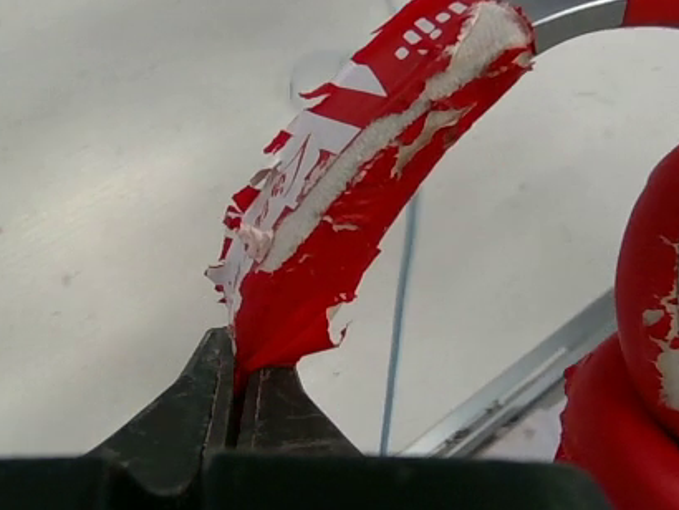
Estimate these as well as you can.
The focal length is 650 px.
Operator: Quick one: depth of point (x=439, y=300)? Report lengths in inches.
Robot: 18.1
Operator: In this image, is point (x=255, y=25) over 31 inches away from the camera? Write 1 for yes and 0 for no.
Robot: 0
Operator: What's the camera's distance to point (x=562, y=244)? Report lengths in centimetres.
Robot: 51.1
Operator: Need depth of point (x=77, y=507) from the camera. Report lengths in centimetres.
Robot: 3.6
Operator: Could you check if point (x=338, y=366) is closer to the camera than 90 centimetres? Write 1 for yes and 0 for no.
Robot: 1
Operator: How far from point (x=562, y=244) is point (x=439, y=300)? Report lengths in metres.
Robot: 0.119
